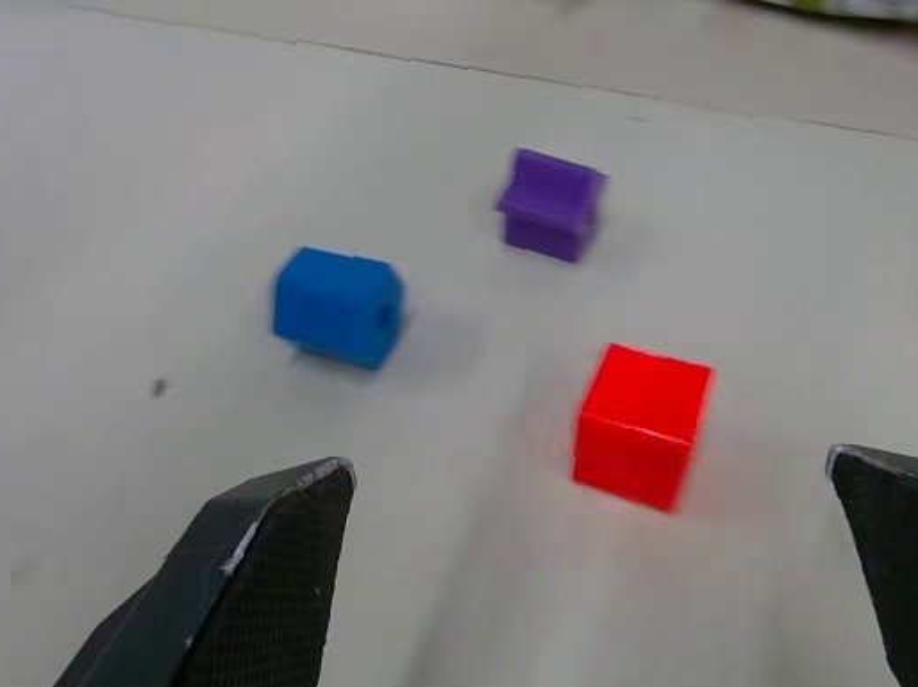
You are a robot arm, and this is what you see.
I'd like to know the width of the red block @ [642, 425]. 2.9 centimeters.
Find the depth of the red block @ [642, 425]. 16.7 centimeters.
